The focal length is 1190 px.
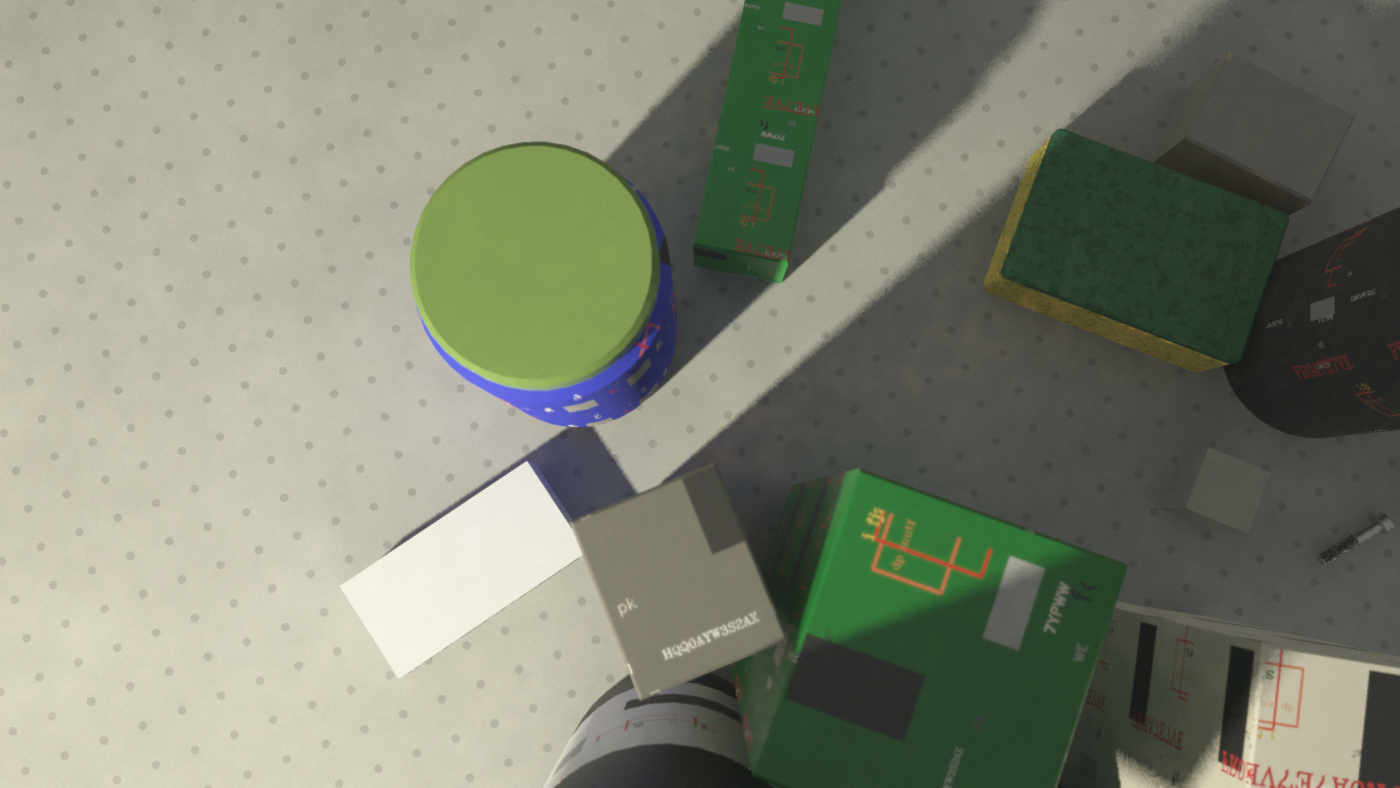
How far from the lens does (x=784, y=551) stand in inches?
15.82

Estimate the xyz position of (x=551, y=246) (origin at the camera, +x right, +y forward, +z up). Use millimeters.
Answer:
(-44, 352, 44)

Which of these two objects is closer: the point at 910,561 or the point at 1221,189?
the point at 910,561

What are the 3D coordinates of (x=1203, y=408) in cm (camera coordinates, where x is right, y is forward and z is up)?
(20.5, 48.5, -0.6)

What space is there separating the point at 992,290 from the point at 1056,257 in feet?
0.112

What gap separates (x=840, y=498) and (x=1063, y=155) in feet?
0.744

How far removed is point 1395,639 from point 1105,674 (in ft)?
0.578

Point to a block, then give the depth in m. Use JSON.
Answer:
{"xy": [464, 568], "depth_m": 0.456}

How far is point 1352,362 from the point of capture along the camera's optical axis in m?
0.396

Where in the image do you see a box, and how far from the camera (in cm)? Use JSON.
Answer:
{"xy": [678, 581], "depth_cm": 28.1}

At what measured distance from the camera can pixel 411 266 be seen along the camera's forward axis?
353 millimetres

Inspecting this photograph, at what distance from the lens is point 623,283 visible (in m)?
0.351

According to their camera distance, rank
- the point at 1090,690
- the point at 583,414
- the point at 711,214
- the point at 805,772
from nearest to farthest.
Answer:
the point at 805,772, the point at 1090,690, the point at 583,414, the point at 711,214

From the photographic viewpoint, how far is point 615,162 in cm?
49.4

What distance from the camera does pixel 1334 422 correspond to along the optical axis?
17.35 inches

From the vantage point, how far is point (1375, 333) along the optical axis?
0.378 meters

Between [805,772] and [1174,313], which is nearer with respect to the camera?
[805,772]

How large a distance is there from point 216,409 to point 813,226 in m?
0.256

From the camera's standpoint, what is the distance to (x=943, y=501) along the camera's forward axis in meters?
0.277
